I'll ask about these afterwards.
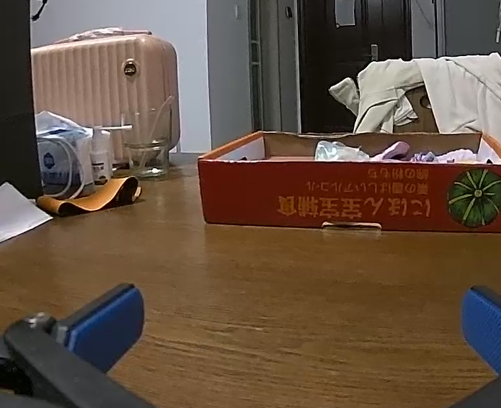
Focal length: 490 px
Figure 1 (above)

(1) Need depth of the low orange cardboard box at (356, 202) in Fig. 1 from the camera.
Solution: 477 mm.
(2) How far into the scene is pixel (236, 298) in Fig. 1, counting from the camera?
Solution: 358 mm.
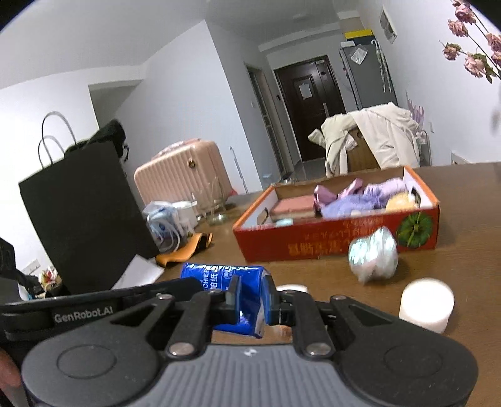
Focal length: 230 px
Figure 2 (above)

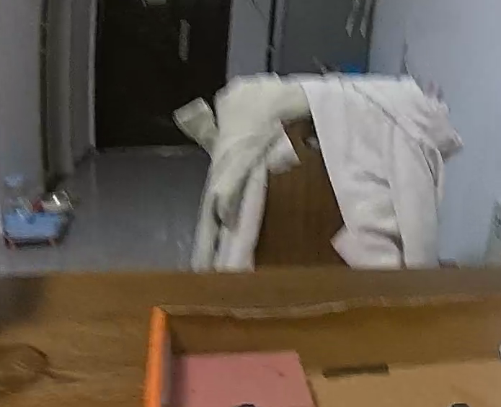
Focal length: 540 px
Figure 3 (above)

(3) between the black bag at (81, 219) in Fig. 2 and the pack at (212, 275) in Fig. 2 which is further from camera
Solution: The black bag.
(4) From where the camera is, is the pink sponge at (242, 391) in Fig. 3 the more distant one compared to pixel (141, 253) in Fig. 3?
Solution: No.
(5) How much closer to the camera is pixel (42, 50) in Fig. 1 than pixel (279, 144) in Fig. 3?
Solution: 288 mm.
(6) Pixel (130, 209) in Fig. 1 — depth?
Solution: 610 mm.
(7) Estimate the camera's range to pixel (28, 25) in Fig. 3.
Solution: 2911 mm.
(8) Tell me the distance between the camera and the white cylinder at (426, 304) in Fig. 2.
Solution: 148 mm.
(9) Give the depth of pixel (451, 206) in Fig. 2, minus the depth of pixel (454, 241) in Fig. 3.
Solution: -1523 mm.
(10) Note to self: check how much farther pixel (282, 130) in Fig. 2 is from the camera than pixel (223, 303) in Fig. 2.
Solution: 3980 mm.
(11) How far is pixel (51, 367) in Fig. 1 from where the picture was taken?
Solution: 75 mm.
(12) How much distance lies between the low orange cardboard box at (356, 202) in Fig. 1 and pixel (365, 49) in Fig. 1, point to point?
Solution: 4675 mm.
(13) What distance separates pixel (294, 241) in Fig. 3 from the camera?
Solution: 1161 mm.
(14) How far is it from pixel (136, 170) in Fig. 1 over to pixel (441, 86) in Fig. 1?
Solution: 920 mm.
